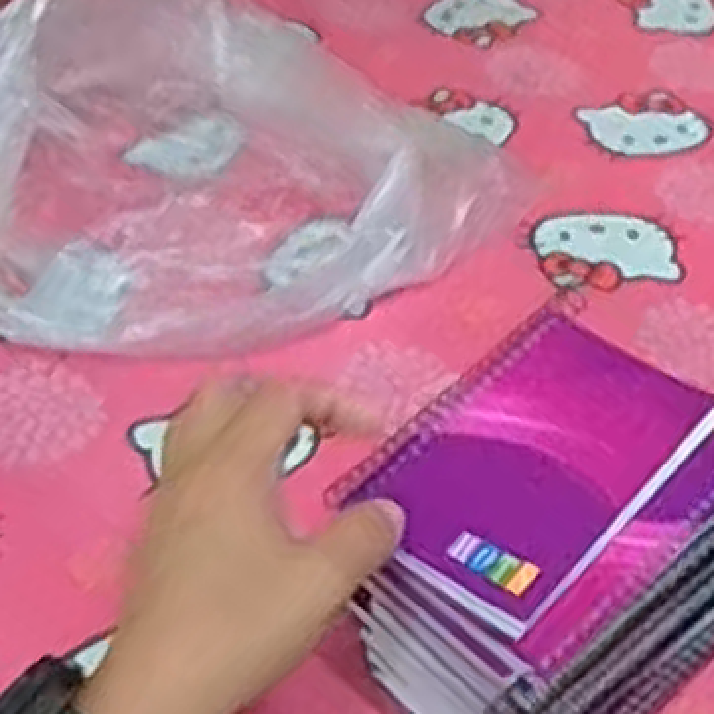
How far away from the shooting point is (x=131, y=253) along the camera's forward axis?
0.738 metres

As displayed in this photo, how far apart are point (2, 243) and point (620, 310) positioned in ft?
1.098

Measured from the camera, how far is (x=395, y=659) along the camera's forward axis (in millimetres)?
532

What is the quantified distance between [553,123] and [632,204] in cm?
10.0

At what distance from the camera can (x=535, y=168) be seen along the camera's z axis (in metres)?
0.798

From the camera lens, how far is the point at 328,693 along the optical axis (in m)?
0.535

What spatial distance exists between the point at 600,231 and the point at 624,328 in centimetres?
7.9

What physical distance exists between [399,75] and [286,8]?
121 mm

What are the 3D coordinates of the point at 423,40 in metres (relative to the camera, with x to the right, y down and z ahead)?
(0.047, -0.226, 0.950)

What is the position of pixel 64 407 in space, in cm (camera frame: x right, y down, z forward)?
(-14.0, 2.4, 66.2)

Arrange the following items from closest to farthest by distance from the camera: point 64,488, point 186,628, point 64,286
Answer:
1. point 186,628
2. point 64,488
3. point 64,286

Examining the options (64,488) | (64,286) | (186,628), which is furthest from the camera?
(64,286)

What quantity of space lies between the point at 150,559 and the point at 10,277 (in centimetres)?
35.3

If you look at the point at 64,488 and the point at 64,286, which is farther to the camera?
the point at 64,286

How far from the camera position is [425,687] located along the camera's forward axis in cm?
53.3

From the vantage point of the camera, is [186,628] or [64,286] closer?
[186,628]

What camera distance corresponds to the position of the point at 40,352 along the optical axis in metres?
0.687

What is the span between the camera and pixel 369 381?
69.3 centimetres

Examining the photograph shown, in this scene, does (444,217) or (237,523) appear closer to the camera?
(237,523)

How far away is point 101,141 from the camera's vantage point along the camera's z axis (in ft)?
2.680

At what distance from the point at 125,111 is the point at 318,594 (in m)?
0.506

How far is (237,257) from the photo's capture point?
2.433 feet

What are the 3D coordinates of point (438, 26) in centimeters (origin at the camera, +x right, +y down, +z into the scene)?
(5.9, -24.0, 96.4)
